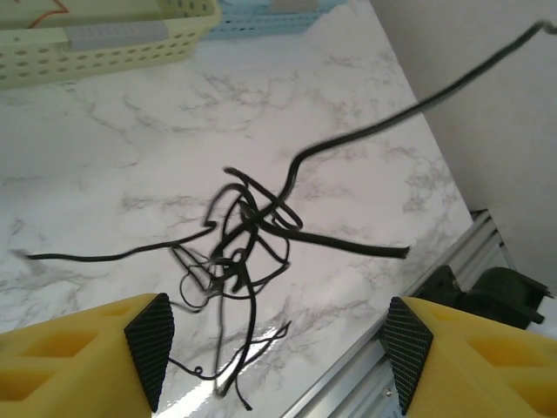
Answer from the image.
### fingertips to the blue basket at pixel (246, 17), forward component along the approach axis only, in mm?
379 mm

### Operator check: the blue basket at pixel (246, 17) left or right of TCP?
Left

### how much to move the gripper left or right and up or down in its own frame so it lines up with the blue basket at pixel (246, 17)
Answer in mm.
Left: 43 mm, up: 74 mm

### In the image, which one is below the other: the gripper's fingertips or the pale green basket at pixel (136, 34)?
The gripper's fingertips

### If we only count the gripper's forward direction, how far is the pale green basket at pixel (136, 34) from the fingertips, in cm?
23.4 cm

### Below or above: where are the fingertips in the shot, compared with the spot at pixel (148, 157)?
Below

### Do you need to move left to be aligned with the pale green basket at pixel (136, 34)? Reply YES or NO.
YES

